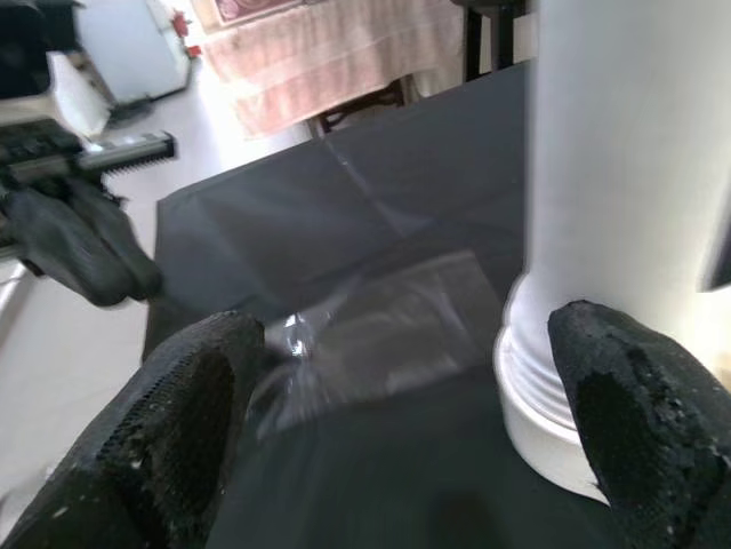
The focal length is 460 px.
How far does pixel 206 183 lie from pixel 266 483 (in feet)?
0.90

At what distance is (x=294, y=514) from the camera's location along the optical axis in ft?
0.56

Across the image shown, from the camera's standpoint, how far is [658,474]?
2.50 inches

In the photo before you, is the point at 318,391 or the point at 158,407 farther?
the point at 318,391

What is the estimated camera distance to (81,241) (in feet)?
0.53

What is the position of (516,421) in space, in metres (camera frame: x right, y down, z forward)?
(0.051, 0.051, 0.156)

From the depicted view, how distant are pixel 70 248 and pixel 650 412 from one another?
0.573 ft

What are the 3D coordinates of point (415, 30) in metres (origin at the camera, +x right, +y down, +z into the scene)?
(0.115, -0.566, 1.084)

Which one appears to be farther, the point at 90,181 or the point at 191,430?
the point at 90,181

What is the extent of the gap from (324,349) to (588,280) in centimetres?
14.3

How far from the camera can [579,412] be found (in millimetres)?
85

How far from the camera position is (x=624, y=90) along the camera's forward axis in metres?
0.08

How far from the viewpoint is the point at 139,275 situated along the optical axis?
0.523 ft

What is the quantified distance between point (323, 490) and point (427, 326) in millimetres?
83

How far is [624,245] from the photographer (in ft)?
0.31

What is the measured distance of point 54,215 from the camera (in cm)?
16.8

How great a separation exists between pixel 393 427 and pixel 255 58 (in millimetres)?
967

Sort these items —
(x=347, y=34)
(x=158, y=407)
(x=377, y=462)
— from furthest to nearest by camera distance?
(x=347, y=34) → (x=377, y=462) → (x=158, y=407)

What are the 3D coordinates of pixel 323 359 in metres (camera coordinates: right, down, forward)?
(-0.020, 0.042, 0.217)

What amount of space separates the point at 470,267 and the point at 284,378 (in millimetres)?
106

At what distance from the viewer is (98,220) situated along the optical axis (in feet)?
0.56

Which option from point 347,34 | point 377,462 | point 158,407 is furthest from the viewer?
point 347,34

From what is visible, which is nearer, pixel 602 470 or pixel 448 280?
pixel 602 470
